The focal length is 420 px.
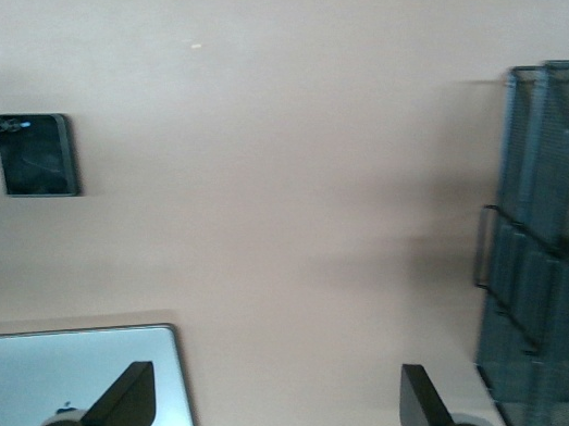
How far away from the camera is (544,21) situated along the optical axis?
375 mm

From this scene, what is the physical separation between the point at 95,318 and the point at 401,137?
0.400 meters

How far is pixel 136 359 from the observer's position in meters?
0.499

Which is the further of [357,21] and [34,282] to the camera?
[34,282]

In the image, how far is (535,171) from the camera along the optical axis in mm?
329

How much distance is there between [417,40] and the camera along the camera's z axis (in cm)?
39.1

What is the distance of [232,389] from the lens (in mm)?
507

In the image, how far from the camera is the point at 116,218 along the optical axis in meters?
0.464

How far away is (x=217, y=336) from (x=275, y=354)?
72 millimetres

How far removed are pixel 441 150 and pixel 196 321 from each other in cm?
32.7

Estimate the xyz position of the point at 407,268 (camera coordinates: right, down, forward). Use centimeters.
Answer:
(13.3, 6.1, 44.7)

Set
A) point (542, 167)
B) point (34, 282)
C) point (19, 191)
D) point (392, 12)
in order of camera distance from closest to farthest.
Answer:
point (542, 167), point (392, 12), point (19, 191), point (34, 282)

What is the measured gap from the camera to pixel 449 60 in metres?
0.392

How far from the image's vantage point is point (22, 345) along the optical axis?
509 millimetres

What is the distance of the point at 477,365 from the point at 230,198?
1.109 ft

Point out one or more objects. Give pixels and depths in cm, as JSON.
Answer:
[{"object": "closed silver laptop", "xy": [78, 393], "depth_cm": 51.9}]

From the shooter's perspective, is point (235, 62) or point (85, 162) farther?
point (85, 162)

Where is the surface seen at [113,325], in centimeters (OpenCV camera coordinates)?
(-19.9, 13.2, 49.8)
